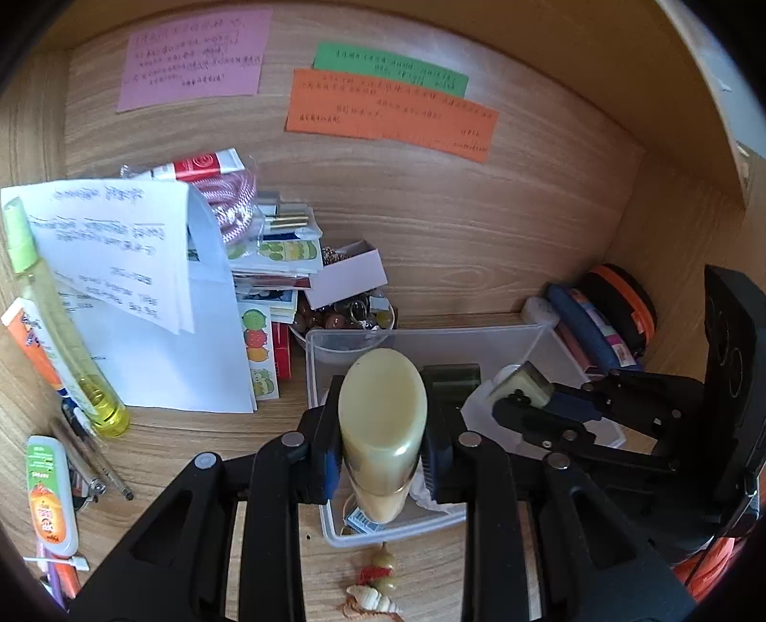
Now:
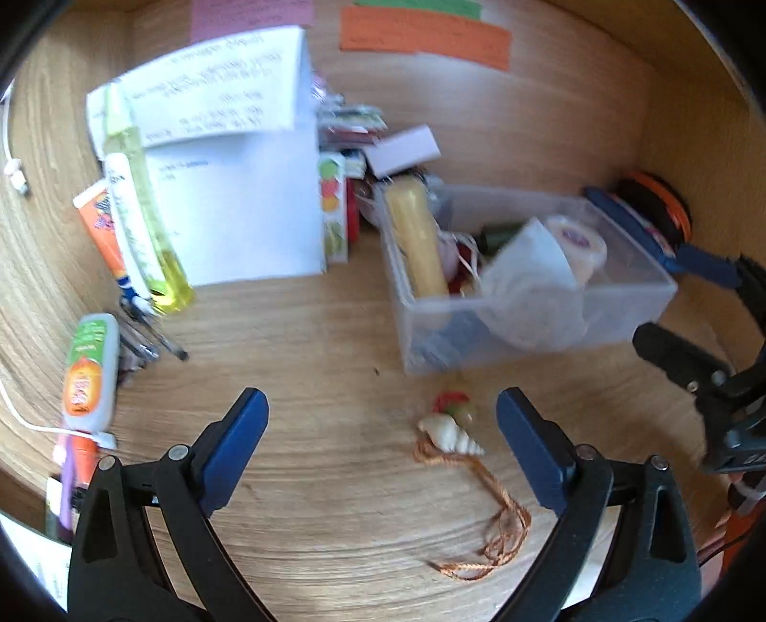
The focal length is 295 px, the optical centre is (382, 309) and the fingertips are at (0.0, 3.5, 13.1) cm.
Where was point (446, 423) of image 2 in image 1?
[370, 594]
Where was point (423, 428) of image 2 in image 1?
[350, 593]
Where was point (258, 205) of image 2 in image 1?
[181, 351]
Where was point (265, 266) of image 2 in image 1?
[196, 400]
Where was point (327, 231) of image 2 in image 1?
[256, 377]
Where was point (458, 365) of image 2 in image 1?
[383, 538]
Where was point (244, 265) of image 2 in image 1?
[175, 397]
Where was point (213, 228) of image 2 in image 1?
[139, 362]
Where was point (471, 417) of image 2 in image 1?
[393, 586]
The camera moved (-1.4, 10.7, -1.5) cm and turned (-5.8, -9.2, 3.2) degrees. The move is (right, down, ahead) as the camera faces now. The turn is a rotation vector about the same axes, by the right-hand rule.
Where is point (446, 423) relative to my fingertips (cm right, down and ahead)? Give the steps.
Same point in image 1: (370, 594)
Lens distortion: too large to triangulate
Depth ≈ 15.3 cm
Right of the camera ≈ 3.5 cm
Down from the camera ≈ 6.4 cm
From the fingertips = (right, down, depth) − fingertips = (3.5, 6.4, 15.3) − (0.0, 3.5, 13.1) = (3.5, 2.9, 2.2) cm
If I closed now, would that point be between the fingertips? no
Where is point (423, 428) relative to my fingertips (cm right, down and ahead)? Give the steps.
Same point in image 1: (350, 593)
Lens distortion: too large to triangulate
Depth ≈ 15.9 cm
Right of the camera ≈ 2.3 cm
Down from the camera ≈ 6.9 cm
From the fingertips = (right, down, depth) − fingertips = (2.3, 6.9, 15.9) − (0.0, 3.5, 13.1) = (2.3, 3.4, 2.8) cm
If I closed now, would that point be between the fingertips? no
